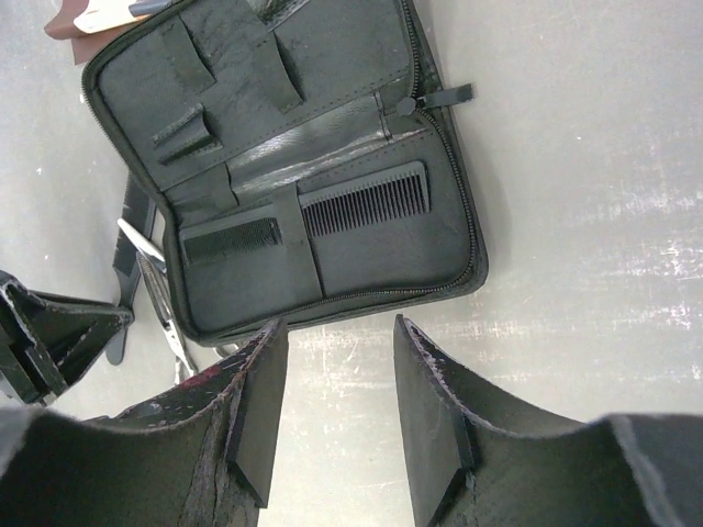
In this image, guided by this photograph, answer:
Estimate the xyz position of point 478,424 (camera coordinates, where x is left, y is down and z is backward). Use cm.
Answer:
(-1.9, 2.3, -6.4)

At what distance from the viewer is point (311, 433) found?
0.31 meters

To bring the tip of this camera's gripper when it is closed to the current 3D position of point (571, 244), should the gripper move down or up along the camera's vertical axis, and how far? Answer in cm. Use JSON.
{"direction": "up", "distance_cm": 3.2}

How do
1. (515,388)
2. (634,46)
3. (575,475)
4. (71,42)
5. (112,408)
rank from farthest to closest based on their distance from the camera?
1. (112,408)
2. (71,42)
3. (515,388)
4. (634,46)
5. (575,475)

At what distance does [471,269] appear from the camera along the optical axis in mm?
223

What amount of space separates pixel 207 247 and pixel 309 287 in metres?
0.09

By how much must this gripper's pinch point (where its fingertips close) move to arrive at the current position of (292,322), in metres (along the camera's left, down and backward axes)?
(0.034, 0.015, -0.125)

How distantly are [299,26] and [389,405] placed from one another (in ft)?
0.77

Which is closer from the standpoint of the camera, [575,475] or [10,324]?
[575,475]

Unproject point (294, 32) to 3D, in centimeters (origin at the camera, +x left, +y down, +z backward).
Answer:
(3.2, -13.3, -24.1)

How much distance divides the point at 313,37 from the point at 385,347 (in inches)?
7.38

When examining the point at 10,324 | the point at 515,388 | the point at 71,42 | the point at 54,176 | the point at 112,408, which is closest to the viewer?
the point at 515,388

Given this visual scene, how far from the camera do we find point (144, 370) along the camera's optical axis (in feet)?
1.25

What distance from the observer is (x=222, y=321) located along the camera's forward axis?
0.30m

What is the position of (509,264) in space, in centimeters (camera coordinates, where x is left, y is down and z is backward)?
(-8.5, -0.2, -23.1)

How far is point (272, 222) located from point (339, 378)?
0.11 metres

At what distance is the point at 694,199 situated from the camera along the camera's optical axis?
0.628 feet

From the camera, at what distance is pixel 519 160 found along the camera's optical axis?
8.66 inches

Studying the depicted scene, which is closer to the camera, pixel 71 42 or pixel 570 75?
pixel 570 75

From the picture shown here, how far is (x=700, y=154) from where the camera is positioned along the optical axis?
0.616 ft

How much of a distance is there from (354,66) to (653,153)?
155 mm

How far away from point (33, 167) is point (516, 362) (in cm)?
44.5

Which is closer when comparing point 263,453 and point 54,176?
point 263,453

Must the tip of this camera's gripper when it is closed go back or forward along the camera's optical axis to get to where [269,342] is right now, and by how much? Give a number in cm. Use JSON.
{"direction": "back", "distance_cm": 3.3}

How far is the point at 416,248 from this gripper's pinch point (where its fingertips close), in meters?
0.10

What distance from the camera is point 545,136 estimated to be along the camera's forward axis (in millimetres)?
213

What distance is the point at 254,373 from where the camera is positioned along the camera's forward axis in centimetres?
9.4
